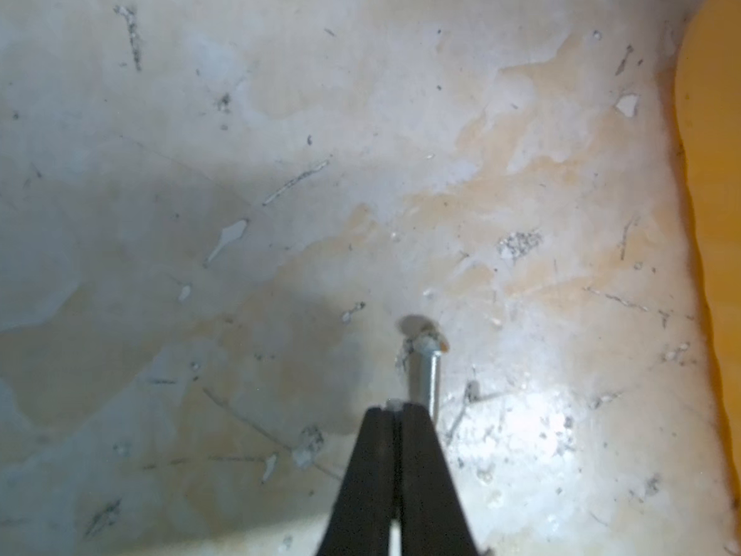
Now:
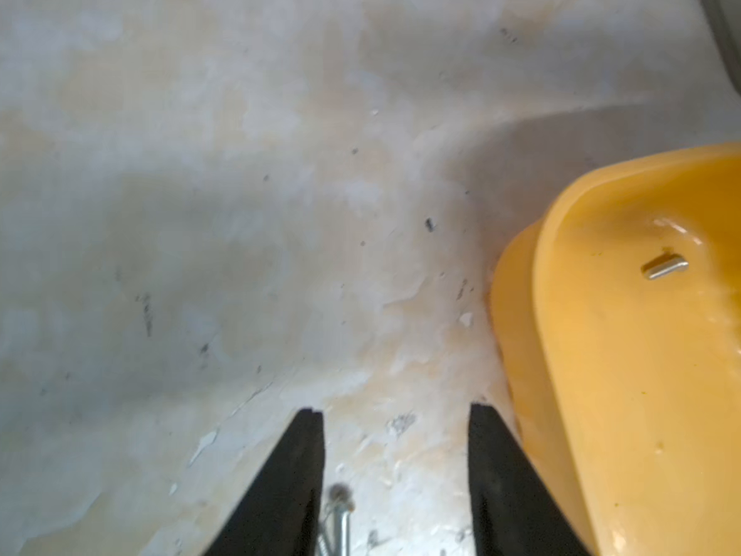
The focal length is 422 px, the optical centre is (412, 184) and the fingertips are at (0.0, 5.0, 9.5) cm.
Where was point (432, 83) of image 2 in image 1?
out of view
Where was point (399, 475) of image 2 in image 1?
[512, 313]
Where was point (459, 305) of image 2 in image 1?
[618, 84]
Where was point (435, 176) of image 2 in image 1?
out of view
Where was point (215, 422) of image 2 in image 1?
[244, 208]
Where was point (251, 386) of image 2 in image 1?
[296, 165]
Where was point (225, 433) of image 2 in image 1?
[259, 226]
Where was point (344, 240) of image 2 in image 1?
out of view
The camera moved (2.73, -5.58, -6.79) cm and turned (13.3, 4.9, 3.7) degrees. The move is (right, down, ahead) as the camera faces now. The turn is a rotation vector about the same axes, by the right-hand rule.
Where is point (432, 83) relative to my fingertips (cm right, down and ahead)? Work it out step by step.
In image 1: out of view, so can't triangulate
Depth by eye ≈ 23.3 cm
Right of the camera ≈ 1.1 cm
Down from the camera ≈ -5.2 cm
From the fingertips = (right, down, depth) − fingertips = (1.1, -5.2, 23.3) − (0.0, 5.0, 9.5) = (1.1, -10.2, 13.8) cm
Between the fingers? no
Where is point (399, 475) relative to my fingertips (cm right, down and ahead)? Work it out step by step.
In image 1: (512, 313)
Lens distortion: small
Without the rotation = (512, 313) rotated by (-13.3, -4.9, -3.7) degrees = (495, 420)
Disparity in x = 495 − 399 = 96 px
Pixels from centre = 495 − 412 = 83 px
Depth = (focal length × move right − pixels from centre × move ahead) ÷ disparity = (422 × 2.73 − 83 × (-6.79)) ÷ 96 = (1152.06 − (-563.57)) ÷ 96 = 1715.63 ÷ 96 = 17.9 cm
Right of the camera ≈ -0.6 cm
Down from the camera ≈ 11.6 cm
From the fingertips = (right, down, depth) − fingertips = (-0.6, 11.6, 17.9) − (0.0, 5.0, 9.5) = (-0.6, 6.6, 8.4) cm
Between the fingers? no
